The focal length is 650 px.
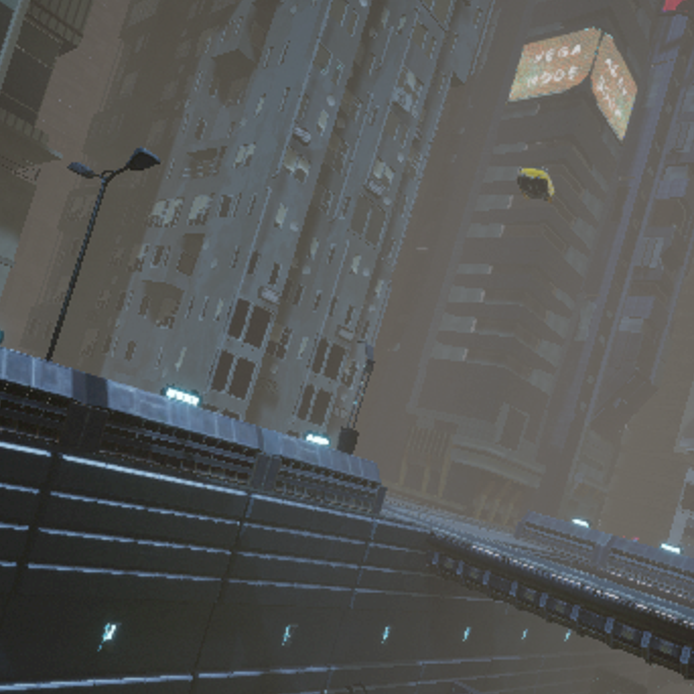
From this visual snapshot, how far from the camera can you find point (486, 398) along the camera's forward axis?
5592cm

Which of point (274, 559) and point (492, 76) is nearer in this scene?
point (274, 559)

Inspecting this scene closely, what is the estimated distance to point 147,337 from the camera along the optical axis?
44.8 metres

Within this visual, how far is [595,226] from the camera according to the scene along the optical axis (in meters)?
63.7

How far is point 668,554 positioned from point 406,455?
28.5 m

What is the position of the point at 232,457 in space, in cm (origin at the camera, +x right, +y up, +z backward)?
(-355, -363, -2084)

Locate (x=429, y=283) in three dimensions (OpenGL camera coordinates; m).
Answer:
(7.93, 5.52, -62.10)

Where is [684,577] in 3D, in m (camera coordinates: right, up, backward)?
(18.31, -12.43, -31.71)

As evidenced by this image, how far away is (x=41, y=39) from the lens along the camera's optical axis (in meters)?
36.2

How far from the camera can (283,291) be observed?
133ft

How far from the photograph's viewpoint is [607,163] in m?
63.9

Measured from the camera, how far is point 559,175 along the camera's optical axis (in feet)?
196

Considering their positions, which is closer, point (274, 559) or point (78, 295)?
point (274, 559)

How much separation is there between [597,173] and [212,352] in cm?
4444

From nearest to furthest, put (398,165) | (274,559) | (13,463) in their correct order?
(13,463) < (274,559) < (398,165)

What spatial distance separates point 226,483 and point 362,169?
26.6 meters

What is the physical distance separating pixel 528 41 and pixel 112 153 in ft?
133

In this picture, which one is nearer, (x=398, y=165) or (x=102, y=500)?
(x=102, y=500)

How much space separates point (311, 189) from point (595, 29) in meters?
37.7

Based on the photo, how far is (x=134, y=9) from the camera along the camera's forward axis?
2172 inches

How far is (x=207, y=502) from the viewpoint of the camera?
65.1 ft

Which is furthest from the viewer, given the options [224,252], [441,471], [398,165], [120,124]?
[441,471]

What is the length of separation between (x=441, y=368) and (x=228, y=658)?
4258 cm
